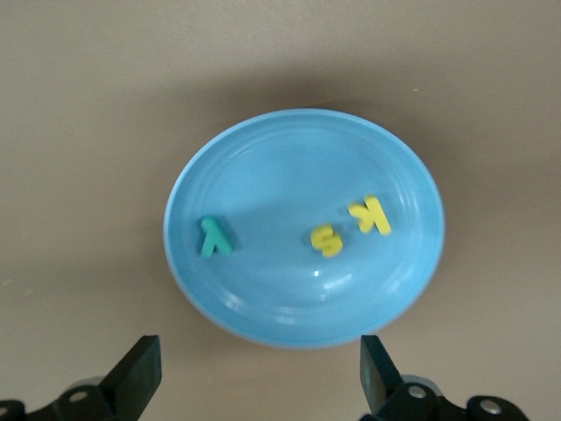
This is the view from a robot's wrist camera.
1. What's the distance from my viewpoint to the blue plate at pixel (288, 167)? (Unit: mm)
Estimated at 236 millimeters.
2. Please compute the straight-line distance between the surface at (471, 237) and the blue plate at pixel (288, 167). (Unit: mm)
Approximately 158 millimeters.
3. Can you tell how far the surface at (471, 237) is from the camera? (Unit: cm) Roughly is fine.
Maybe 27 centimeters.
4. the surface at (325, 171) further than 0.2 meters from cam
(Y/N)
Y
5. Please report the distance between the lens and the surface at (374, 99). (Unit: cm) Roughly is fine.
Around 22 centimeters.
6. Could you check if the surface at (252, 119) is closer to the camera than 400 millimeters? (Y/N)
Y
